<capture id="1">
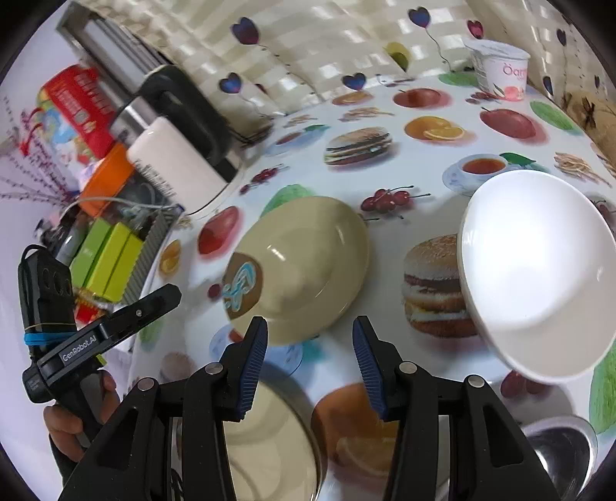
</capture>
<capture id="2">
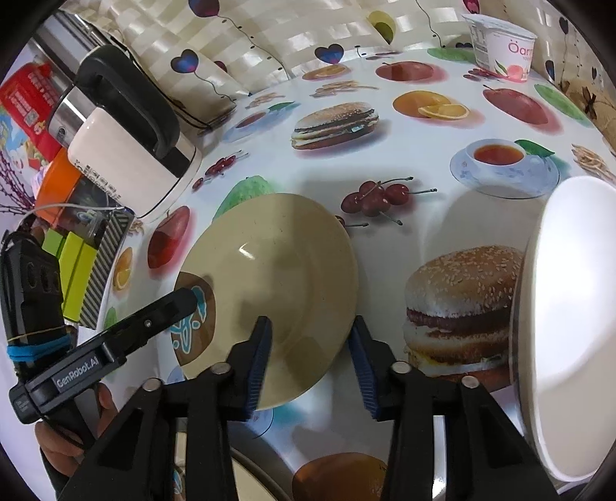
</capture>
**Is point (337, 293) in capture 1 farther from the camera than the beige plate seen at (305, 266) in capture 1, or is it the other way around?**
The beige plate seen at (305, 266) in capture 1.

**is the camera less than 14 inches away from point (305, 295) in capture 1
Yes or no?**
Yes.

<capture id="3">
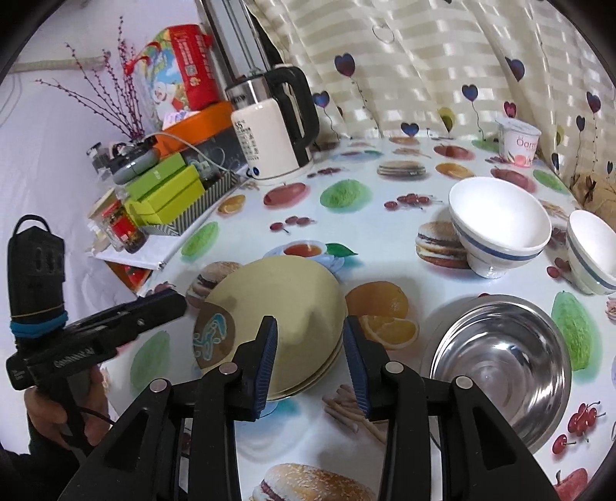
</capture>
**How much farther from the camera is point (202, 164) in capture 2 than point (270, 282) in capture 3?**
2.1 inches.

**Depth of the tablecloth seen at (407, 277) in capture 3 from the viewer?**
8.9 inches.

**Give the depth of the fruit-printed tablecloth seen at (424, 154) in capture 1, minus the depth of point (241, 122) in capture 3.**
-7.0 inches.

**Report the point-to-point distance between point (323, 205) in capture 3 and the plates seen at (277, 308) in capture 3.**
8.2 inches.

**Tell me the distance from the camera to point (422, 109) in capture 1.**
10.4 inches.

